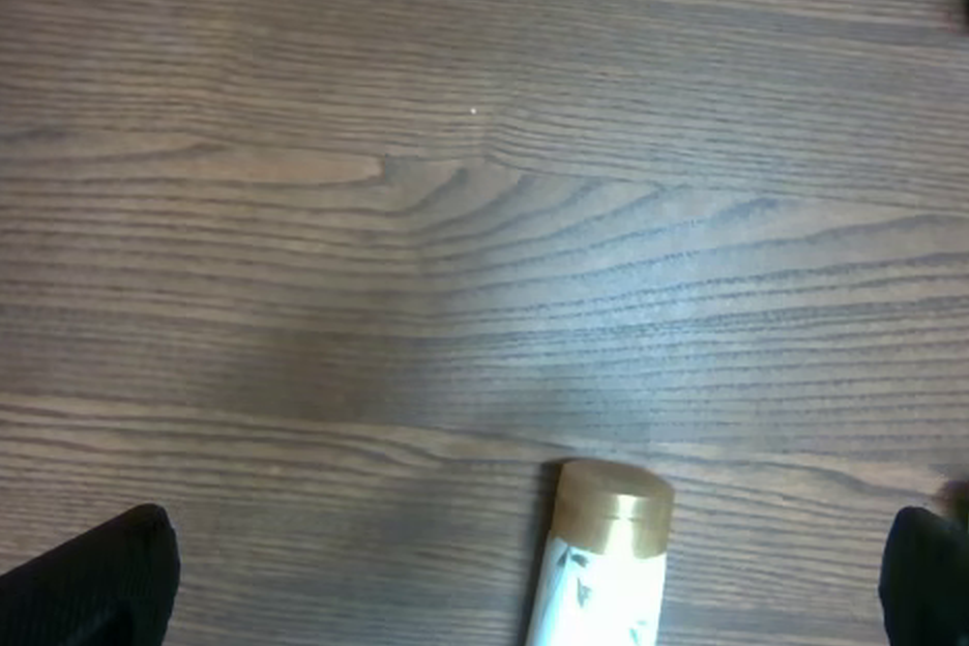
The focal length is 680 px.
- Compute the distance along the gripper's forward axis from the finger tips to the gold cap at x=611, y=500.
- ~13.1cm
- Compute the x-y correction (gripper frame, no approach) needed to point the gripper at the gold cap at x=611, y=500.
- right by 3.6cm, down by 10.9cm
